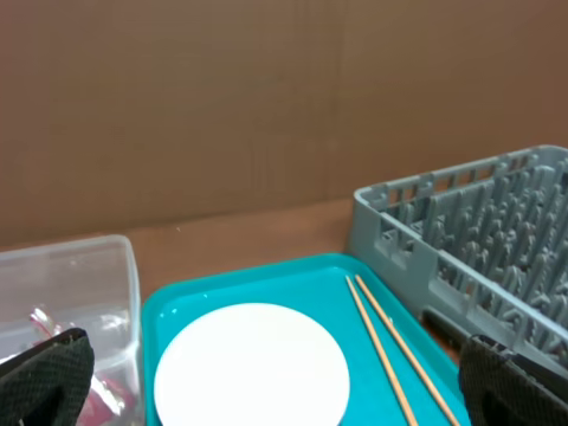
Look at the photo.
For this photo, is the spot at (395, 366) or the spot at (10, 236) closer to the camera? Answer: spot at (395, 366)
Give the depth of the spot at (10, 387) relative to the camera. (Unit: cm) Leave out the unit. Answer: 6.6
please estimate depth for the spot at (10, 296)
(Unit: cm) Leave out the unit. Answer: 40.6
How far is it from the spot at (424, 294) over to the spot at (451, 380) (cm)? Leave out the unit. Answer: 9.9
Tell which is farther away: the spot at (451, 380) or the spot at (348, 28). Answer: spot at (348, 28)
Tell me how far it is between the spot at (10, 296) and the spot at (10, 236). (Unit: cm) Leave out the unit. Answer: 23.2
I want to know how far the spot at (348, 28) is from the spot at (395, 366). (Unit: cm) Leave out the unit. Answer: 48.8
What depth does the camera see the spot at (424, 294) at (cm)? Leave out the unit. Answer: 45.5
